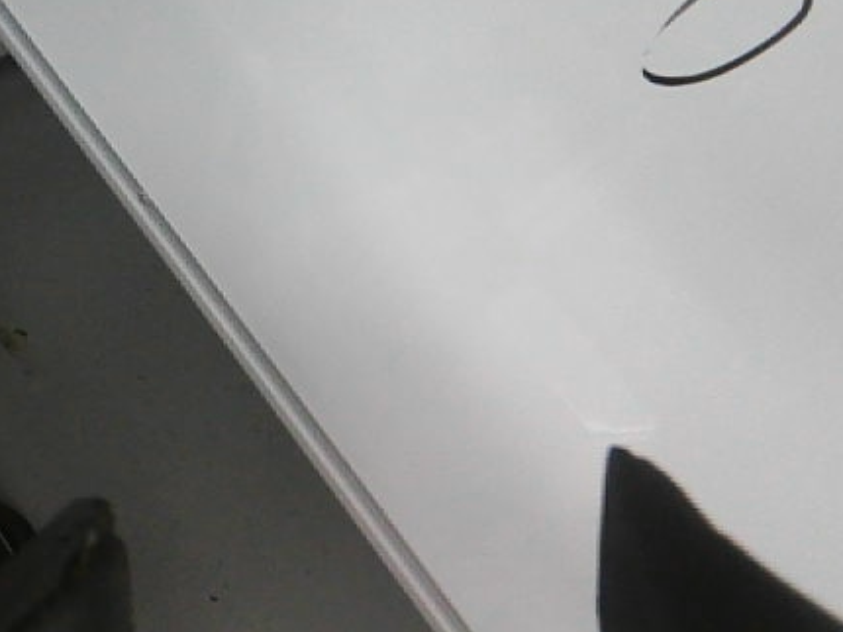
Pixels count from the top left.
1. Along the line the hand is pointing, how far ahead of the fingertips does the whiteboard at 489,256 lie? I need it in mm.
250
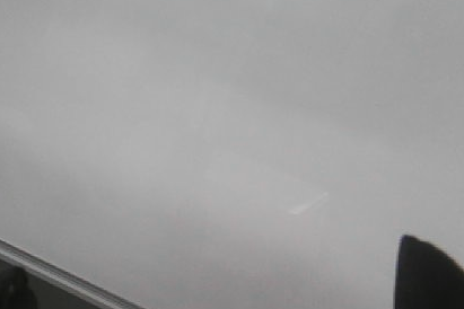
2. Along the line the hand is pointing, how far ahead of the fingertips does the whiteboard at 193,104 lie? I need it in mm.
199
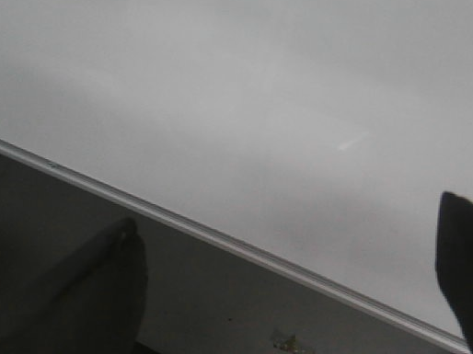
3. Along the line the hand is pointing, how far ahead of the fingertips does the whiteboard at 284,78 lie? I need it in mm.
191
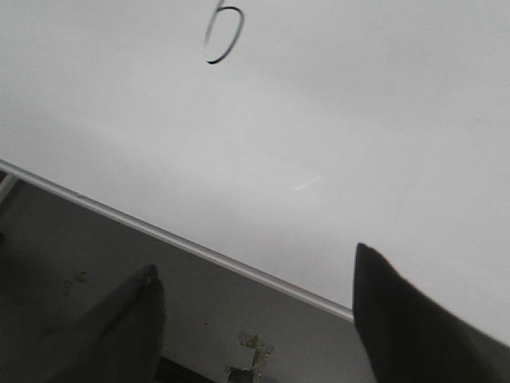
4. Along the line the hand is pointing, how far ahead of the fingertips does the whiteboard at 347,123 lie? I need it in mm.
224
